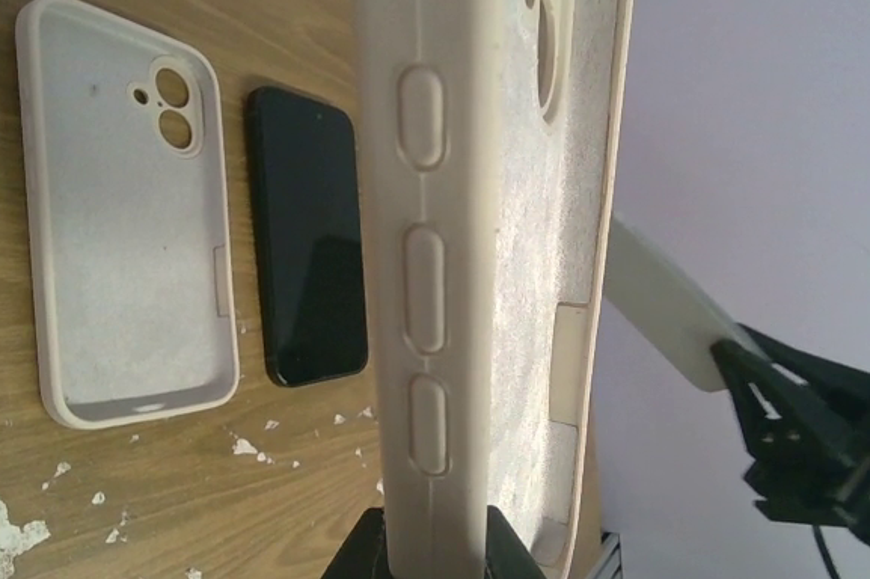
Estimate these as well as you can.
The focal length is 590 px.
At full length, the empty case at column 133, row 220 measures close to 0.153m.
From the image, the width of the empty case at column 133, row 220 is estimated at 0.080m.
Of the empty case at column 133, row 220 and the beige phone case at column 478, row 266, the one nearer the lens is the beige phone case.
